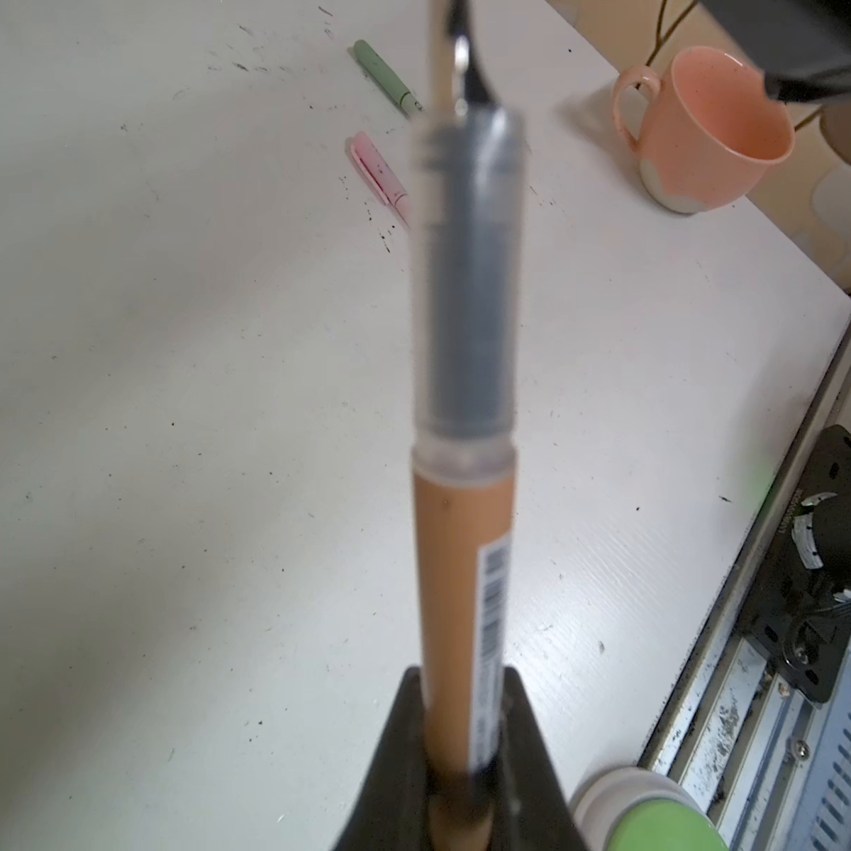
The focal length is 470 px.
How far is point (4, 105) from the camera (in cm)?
28.7
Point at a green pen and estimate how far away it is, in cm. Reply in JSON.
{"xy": [384, 70], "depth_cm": 37.3}
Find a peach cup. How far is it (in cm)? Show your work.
Position in the image: (704, 132)
Endpoints: (671, 64), (741, 197)
Size in pixels = sqrt((741 - 671)^2 + (197 - 64)^2) = 150 px
Real size: about 11.3 cm
Distance = focal length * real size / size in pixels = 470 * 11.3 / 150 = 35.4 cm
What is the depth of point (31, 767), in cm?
19.7
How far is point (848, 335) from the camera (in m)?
0.45
